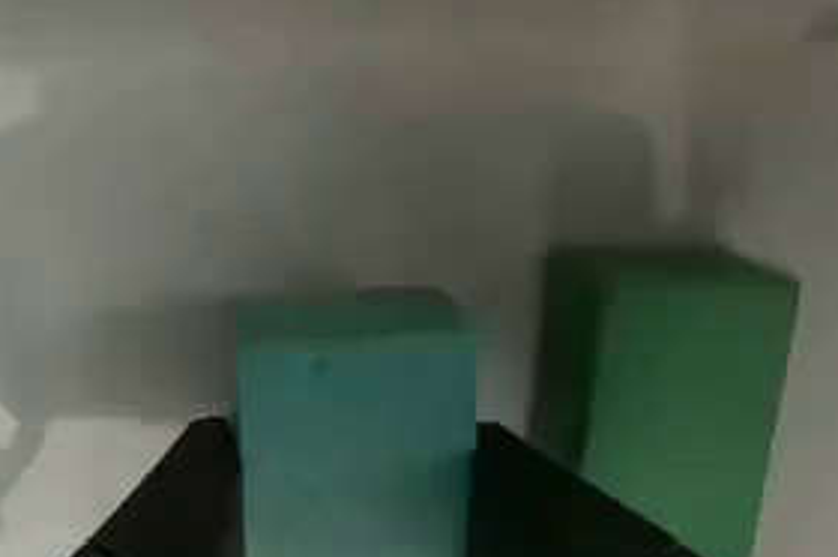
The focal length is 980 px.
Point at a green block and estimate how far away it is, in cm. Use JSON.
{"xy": [665, 318], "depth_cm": 11.3}
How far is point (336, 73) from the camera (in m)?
0.117
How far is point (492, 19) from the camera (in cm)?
11.7
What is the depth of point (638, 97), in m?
0.122
